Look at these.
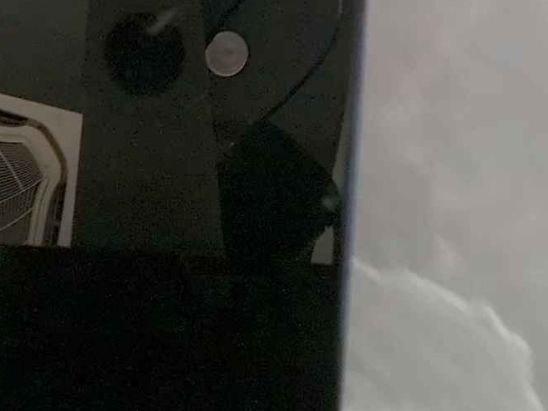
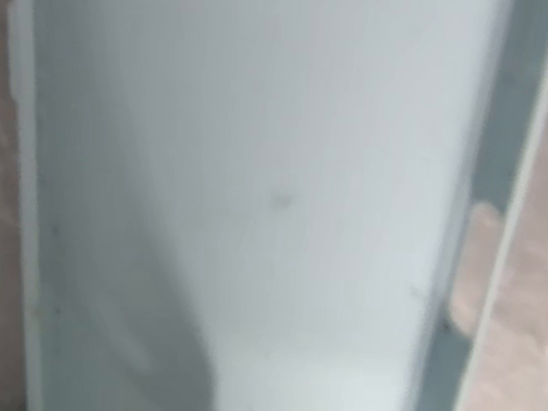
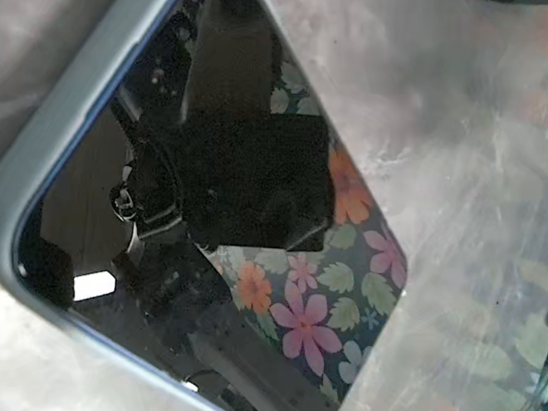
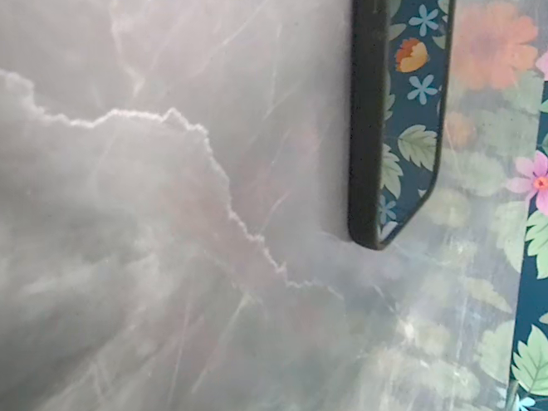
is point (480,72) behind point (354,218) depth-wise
yes
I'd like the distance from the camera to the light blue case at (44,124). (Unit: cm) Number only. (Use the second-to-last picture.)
8.9
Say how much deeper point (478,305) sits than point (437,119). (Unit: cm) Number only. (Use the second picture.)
2.1
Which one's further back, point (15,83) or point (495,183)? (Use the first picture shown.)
point (495,183)
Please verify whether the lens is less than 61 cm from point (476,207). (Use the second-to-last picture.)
yes
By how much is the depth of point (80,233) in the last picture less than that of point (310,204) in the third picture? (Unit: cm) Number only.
5.0
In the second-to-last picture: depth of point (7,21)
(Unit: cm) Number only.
8.1
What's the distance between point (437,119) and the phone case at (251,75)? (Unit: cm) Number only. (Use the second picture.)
3.4
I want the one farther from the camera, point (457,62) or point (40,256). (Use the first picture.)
point (457,62)
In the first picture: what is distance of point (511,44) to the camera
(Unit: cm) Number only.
11.4
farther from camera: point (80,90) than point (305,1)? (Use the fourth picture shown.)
no
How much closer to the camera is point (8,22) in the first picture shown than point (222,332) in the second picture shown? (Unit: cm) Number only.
2.9
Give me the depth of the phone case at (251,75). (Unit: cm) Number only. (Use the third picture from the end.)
8.5
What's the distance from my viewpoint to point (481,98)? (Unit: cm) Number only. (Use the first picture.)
11.5
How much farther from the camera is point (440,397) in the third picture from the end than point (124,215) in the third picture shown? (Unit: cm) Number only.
2.7
